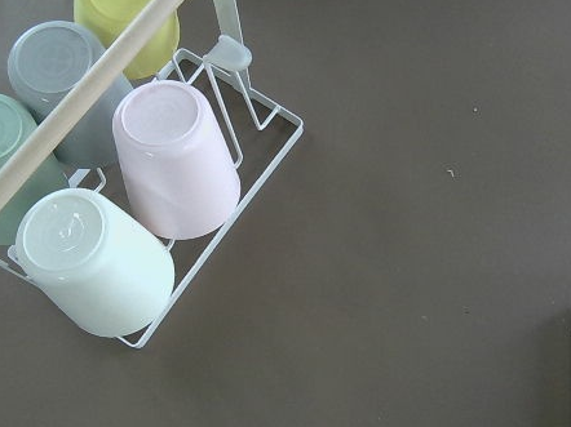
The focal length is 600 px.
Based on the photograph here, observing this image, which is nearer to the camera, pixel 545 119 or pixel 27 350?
pixel 27 350

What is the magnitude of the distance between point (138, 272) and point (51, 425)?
0.581ft

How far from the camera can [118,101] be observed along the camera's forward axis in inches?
14.82

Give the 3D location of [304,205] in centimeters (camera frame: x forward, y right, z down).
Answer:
(49.0, 1.5, -0.6)

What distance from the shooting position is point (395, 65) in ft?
1.75

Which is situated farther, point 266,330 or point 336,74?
point 336,74

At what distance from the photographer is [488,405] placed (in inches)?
17.13

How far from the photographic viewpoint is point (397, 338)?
453 millimetres

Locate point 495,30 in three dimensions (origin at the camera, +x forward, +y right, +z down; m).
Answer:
(0.543, 0.187, -0.164)

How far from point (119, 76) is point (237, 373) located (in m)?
0.23

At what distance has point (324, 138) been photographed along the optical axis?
20.07 inches

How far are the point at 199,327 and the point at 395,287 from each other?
0.509 feet

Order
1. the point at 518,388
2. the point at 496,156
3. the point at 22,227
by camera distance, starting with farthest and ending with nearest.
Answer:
the point at 496,156 > the point at 518,388 > the point at 22,227

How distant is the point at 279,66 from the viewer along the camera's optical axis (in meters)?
0.53

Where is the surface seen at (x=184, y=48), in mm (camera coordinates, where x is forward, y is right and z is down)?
(541, -90, -147)

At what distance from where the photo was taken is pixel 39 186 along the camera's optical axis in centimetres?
36.7

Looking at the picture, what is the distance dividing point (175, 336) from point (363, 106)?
24.8 cm

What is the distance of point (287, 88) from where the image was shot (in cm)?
52.7

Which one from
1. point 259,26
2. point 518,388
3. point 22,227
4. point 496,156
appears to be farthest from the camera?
point 259,26

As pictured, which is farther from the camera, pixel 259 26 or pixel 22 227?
pixel 259 26

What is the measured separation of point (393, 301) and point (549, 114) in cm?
21.4

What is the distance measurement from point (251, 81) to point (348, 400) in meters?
0.28

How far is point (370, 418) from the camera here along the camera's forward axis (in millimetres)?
434
